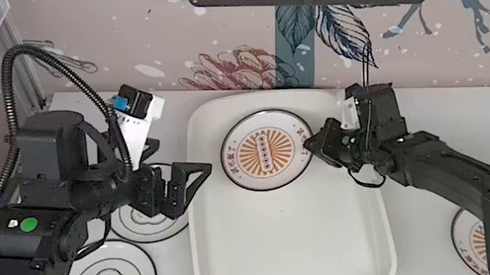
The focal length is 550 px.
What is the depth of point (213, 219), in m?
1.027
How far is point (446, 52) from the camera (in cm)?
120.6
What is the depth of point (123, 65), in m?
1.223
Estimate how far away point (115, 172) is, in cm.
63.1
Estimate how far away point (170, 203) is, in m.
0.660
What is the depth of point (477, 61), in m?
1.222
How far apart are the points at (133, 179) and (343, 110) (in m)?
0.548
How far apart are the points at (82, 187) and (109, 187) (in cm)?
3.0
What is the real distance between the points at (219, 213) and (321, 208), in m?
0.191
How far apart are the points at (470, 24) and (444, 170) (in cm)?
55.0
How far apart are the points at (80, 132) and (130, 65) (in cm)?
68.9
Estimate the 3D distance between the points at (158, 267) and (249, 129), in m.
0.307
